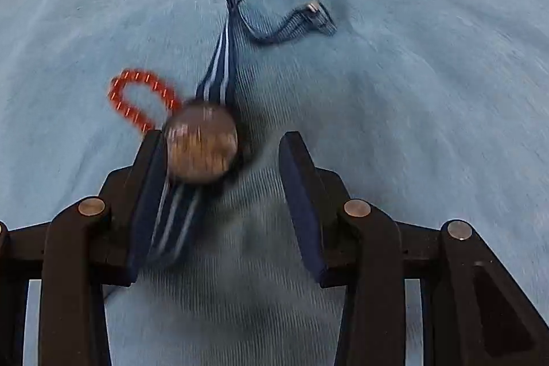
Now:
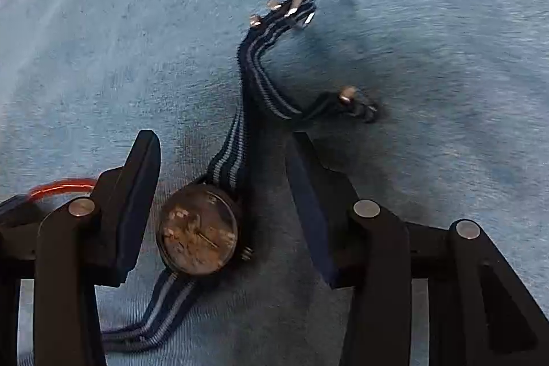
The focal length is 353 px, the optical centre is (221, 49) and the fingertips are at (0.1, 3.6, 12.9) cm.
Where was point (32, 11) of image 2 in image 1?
out of view
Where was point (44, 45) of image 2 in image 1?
[54, 5]
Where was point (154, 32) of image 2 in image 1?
out of view
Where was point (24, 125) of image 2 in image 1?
[34, 73]
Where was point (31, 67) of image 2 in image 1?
[43, 23]
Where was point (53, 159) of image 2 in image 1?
[63, 98]
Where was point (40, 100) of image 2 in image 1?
[52, 48]
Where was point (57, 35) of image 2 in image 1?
out of view
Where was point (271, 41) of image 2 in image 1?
out of view
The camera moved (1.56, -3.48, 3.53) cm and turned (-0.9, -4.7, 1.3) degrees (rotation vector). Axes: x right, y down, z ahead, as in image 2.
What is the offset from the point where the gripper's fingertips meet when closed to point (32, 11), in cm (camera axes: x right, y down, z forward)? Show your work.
Same point in image 1: out of view, so can't triangulate
Estimated depth ≈ 28.7 cm
Right of the camera ≈ -17.2 cm
Down from the camera ≈ -3.4 cm
Offset = (right, down, depth) - fingertips = (-17.2, -3.4, 28.7) - (0.1, 3.6, 12.9) = (-17.3, -7.0, 15.8) cm
Would closing now pinch that exact spot? no
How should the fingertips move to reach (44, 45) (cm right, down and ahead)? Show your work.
Same point in image 1: (54, 5)
Lens distortion: significant, but it mostly cancels in the depth
Corrected for the turn = (54, 5) rotated by (0.9, 4.7, -1.3) degrees = (87, 4)
Parallax in x = 87 - 44 = 43 px
Pixels from centre = 87 - 221 = -134 px
Depth = (focal length · move right - pixels from centre · move ahead) / parallax = (353 · 1.56 - (-134) · 3.53) / 43 = (550.68 - (-473.02)) / 43 = 1023.7 / 43 = 23.8 cm
Right of the camera ≈ -13.2 cm
Down from the camera ≈ -0.3 cm
Offset = (right, down, depth) - fingertips = (-13.2, -0.3, 23.8) - (0.1, 3.6, 12.9) = (-13.3, -3.9, 10.9) cm
Would closing now pinch that exact spot? no
